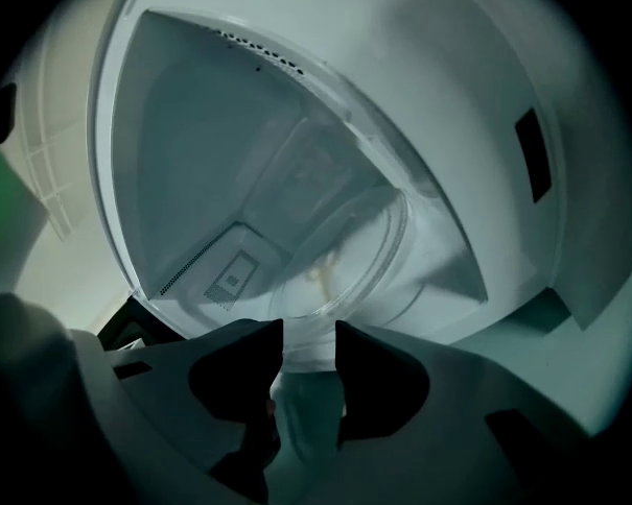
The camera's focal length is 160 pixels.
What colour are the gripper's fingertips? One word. Black
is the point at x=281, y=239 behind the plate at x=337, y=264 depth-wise yes
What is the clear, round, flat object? It is a glass turntable plate.
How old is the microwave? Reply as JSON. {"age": null, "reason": "The photo can't show how old it is."}
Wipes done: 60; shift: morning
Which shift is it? It is the morning shift.
